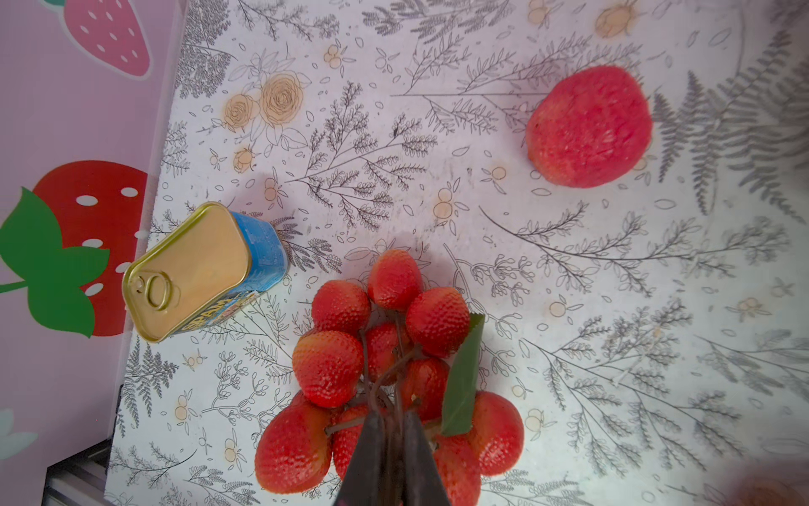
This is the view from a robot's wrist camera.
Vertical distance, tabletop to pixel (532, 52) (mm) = 0
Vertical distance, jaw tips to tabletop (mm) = 101
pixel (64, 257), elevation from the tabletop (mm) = 15
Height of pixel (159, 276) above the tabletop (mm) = 48
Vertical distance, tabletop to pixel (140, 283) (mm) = 47
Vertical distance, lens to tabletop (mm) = 194
